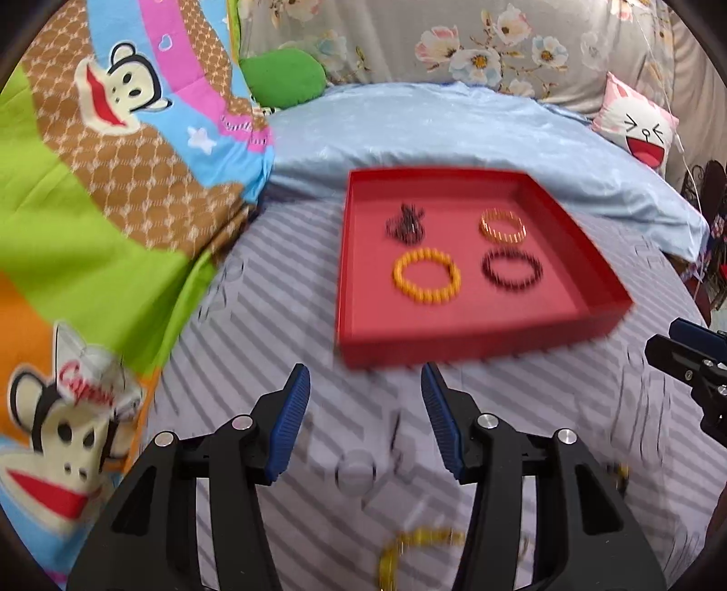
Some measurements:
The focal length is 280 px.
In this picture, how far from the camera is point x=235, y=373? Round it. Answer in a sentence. The photo places point x=235, y=373 at a depth of 20 centimeters.
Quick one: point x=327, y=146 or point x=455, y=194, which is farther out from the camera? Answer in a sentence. Seen from the camera, of point x=455, y=194 and point x=327, y=146 the further one is point x=327, y=146.
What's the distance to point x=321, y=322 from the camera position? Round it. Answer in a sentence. Point x=321, y=322 has a depth from the camera of 23 centimeters.
